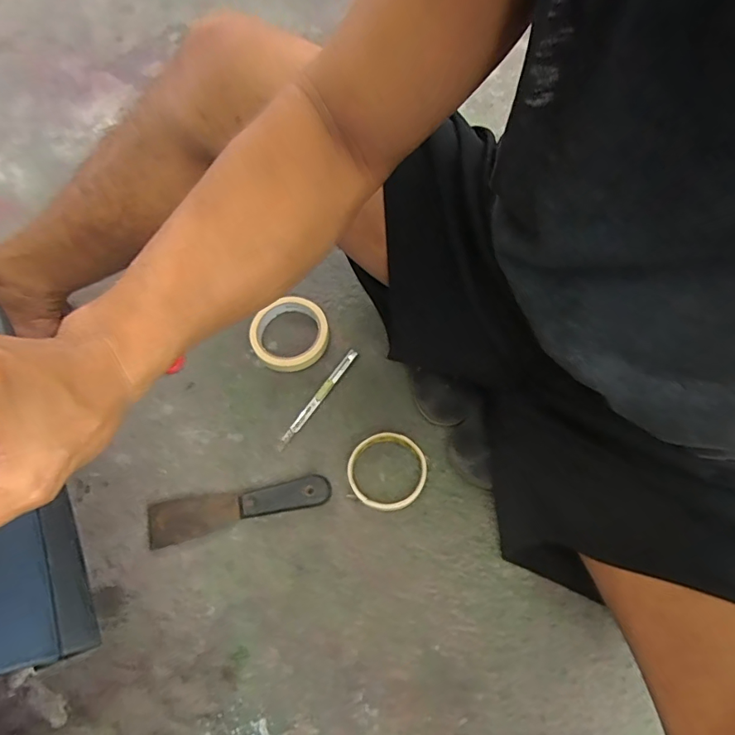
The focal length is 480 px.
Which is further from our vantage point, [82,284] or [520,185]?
[82,284]

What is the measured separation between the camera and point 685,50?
0.196 meters

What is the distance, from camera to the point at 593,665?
46.0cm

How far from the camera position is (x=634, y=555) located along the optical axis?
35.9 cm

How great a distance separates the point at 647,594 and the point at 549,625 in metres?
0.169

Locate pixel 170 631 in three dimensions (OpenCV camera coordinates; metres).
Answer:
(-0.198, 0.266, 0.484)

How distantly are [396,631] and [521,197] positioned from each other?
1.359 feet

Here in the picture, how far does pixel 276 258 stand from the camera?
297mm

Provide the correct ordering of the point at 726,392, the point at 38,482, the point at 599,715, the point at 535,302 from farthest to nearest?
the point at 599,715, the point at 535,302, the point at 726,392, the point at 38,482

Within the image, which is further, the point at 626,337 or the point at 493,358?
the point at 493,358

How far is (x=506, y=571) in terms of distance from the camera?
496 mm

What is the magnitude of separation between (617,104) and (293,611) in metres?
0.492

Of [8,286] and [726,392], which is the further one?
[8,286]

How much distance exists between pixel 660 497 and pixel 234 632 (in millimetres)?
408

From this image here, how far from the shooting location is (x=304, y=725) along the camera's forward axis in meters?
0.447

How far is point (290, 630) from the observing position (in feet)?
1.578

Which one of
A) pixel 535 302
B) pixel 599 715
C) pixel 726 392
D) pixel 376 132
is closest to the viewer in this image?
pixel 726 392

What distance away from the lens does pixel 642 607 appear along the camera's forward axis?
1.096 ft

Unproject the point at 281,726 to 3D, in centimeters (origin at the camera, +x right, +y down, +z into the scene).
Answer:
(-8.0, 33.3, 44.8)

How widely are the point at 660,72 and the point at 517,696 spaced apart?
49.9cm

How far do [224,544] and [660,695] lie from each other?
0.399 meters

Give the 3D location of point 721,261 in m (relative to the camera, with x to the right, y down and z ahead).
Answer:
(0.171, -0.051, 0.233)

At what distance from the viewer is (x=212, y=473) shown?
545 millimetres
